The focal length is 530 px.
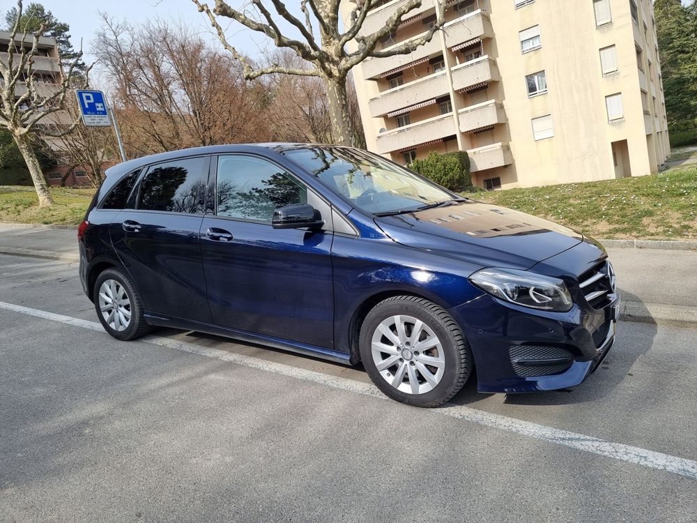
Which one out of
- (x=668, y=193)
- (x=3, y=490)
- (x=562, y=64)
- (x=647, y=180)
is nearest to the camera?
(x=3, y=490)

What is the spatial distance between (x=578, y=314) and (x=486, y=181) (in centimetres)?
3259

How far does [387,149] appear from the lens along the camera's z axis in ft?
123

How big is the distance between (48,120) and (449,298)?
3987cm

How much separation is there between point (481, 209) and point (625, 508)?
242 cm

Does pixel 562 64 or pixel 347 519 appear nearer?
pixel 347 519

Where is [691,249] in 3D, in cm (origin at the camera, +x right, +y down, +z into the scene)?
(432, -15, 666)

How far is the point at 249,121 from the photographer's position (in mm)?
32281

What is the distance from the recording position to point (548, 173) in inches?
1206

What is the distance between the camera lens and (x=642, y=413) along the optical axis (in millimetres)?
3070

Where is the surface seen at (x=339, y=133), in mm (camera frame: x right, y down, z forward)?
(-187, -2746, 11344)

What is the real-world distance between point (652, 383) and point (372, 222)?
82.9 inches

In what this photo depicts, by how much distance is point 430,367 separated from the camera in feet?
10.8

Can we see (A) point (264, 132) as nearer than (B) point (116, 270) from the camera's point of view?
No

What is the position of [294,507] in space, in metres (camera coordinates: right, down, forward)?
(-0.26, 1.17, 2.51)

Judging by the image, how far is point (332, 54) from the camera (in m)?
10.8

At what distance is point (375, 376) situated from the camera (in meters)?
3.48

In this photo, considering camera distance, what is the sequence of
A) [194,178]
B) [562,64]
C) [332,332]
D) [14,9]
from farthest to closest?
[14,9] > [562,64] > [194,178] > [332,332]

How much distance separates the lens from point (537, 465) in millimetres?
2676

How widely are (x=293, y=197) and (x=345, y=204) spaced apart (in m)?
0.44

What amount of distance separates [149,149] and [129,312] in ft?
93.0

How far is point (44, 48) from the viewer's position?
62.0 meters
